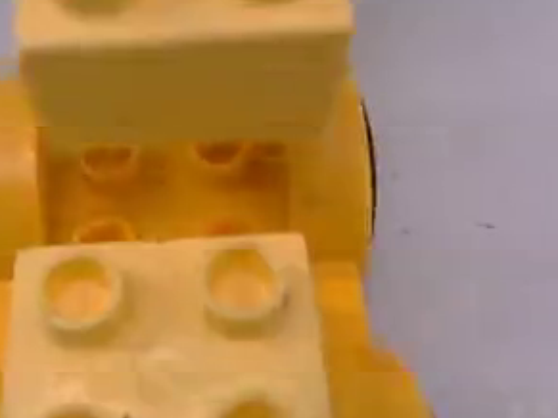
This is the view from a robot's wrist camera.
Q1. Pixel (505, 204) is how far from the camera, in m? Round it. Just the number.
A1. 0.14

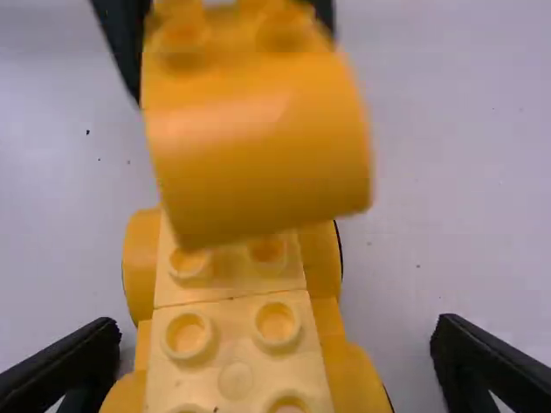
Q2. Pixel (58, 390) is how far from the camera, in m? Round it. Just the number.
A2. 0.07

